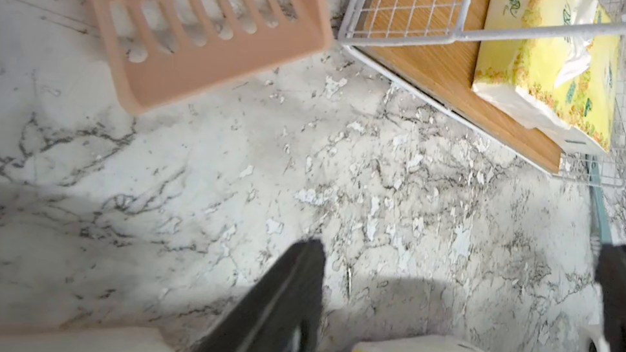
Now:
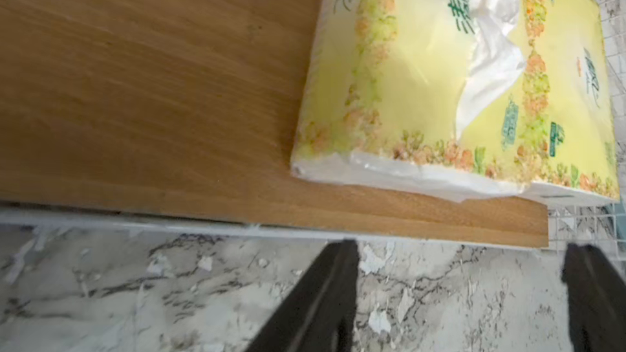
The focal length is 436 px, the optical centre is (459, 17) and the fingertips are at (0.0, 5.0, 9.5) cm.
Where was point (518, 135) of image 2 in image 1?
[573, 100]
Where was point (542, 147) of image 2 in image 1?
[581, 110]
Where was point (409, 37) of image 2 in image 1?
[544, 38]
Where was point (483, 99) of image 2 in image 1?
[566, 77]
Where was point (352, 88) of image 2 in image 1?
[519, 57]
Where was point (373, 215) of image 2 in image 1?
[491, 121]
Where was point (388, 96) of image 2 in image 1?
[533, 64]
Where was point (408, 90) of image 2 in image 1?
[540, 64]
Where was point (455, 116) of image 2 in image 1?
[554, 82]
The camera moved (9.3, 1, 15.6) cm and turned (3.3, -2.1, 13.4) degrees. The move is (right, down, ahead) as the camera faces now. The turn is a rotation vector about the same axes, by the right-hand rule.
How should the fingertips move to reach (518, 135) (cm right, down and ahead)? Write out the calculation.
Same point in image 1: (573, 100)
Lens distortion: small
Without the rotation = (573, 100) rotated by (-3.3, 2.1, -13.4) degrees = (611, 96)
Shift in x = 611 - 518 = 93 px
Pixels from centre = 611 - 459 = 152 px
Depth = (focal length · move right - pixels from centre · move ahead) / shift = (436 · 9.3 - 152 · 15.6) / 93 = (4054.8 - 2371.2) / 93 = 1683.6 / 93 = 18.1 cm
Right of the camera ≈ 2.4 cm
Down from the camera ≈ 4.6 cm
Offset = (right, down, depth) - fingertips = (2.4, 4.6, 18.1) - (0.0, 5.0, 9.5) = (2.4, -0.4, 8.6) cm
Would closing now pinch that exact spot? no
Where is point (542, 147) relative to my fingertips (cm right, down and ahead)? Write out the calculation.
Same point in image 1: (581, 110)
Lens distortion: small
Without the rotation = (581, 110) rotated by (-3.3, 2.1, -13.4) degrees = (622, 104)
Shift in x = 622 - 542 = 80 px
Pixels from centre = 622 - 459 = 163 px
Depth = (focal length · move right - pixels from centre · move ahead) / shift = (436 · 9.3 - 163 · 15.6) / 80 = (4054.8 - 2542.8) / 80 = 1512 / 80 = 18.9 cm
Right of the camera ≈ 3.6 cm
Down from the camera ≈ 5.3 cm
Offset = (right, down, depth) - fingertips = (3.6, 5.3, 18.9) - (0.0, 5.0, 9.5) = (3.6, 0.3, 9.4) cm
Would closing now pinch that exact spot? no
